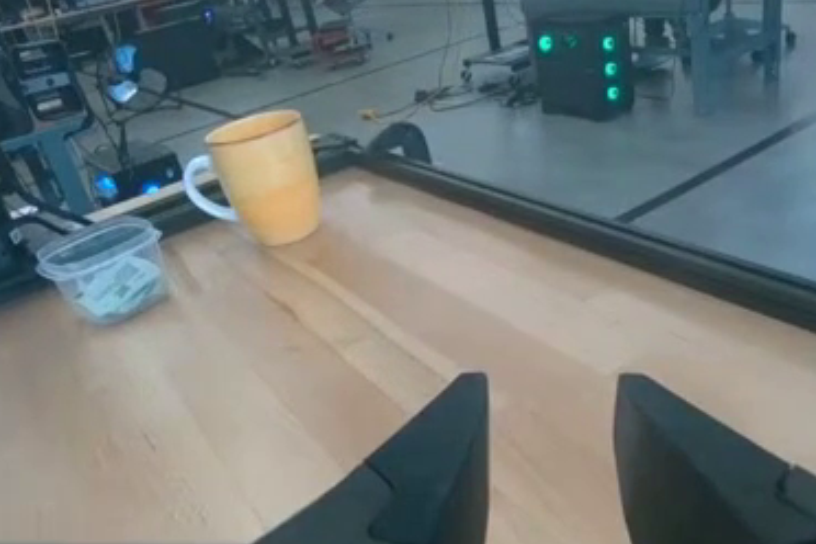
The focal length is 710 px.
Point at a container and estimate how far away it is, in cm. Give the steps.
Location: (104, 262)
Endpoints: (91, 226), (122, 319)
Size in pixels = √((122 - 91)² + (319 - 226)²) = 98 px
Real size ≈ 8.1 cm
Distance = focal length · real size / size in pixels = 710 · 8.1 / 98 = 58.7 cm
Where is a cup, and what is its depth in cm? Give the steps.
Location: (259, 159)
Endpoints: (236, 122), (267, 245)
Size in pixels = √((267 - 236)² + (245 - 122)²) = 127 px
Real size ≈ 11.4 cm
Distance = focal length · real size / size in pixels = 710 · 11.4 / 127 = 63.7 cm
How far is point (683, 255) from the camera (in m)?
0.47
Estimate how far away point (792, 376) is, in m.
0.37
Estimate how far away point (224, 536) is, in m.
0.34
